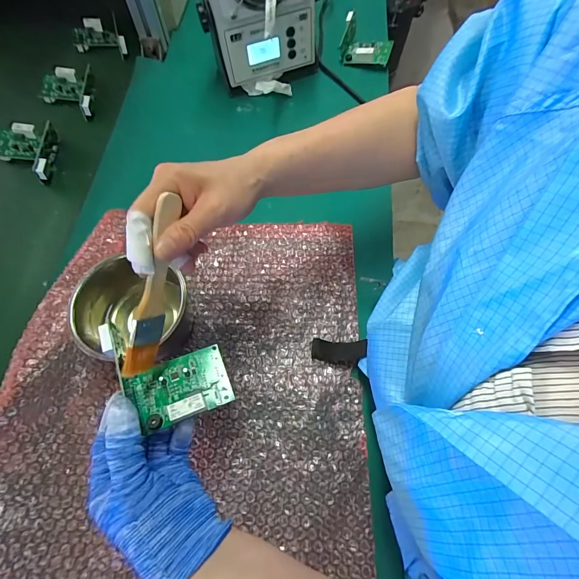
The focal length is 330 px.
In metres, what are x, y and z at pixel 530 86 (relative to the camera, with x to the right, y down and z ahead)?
(0.143, -0.120, 0.198)

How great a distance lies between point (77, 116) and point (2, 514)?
580 millimetres

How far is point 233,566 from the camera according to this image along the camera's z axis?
0.228 m

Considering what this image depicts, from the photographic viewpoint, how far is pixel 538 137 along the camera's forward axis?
0.662 ft

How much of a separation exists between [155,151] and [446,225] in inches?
20.10

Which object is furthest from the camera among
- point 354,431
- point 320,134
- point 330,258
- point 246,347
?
point 330,258

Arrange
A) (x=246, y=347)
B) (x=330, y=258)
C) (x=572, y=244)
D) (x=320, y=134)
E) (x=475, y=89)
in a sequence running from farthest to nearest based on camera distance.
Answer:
1. (x=330, y=258)
2. (x=246, y=347)
3. (x=320, y=134)
4. (x=475, y=89)
5. (x=572, y=244)

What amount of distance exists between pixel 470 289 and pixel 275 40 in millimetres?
510

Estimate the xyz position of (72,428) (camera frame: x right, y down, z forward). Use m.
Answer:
(-0.241, 0.155, 0.371)

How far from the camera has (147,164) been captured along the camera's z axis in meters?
0.572

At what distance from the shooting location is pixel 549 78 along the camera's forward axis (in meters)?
0.191

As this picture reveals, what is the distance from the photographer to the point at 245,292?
0.432 meters

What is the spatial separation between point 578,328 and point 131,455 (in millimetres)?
276

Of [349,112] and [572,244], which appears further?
[349,112]

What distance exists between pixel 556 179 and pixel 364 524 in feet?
1.105

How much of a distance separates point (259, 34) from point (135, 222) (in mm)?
438

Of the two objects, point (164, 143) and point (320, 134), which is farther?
point (164, 143)

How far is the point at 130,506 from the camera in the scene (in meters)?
0.222

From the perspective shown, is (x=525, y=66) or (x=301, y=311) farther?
(x=301, y=311)

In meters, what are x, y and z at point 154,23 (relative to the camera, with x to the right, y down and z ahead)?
(-0.234, -0.463, 0.580)

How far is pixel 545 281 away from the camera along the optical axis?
0.166 m

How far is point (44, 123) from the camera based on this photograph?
21.19 inches

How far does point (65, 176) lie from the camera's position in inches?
20.60
